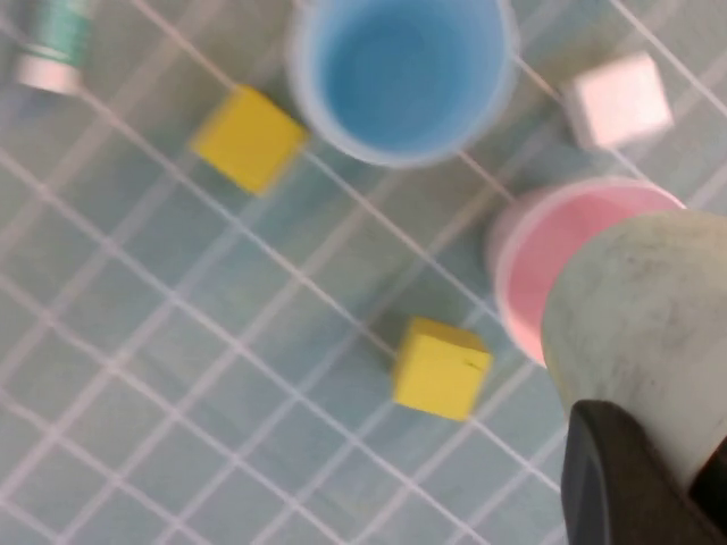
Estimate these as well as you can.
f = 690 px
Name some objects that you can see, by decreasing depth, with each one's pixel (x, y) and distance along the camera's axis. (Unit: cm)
blue cup: [393, 83], 32.7 cm
yellow cube: [440, 369], 31.4 cm
green and white tube: [51, 61], 30.7 cm
white cube: [615, 105], 29.7 cm
yellow cube: [249, 140], 29.5 cm
pink cup: [528, 245], 25.1 cm

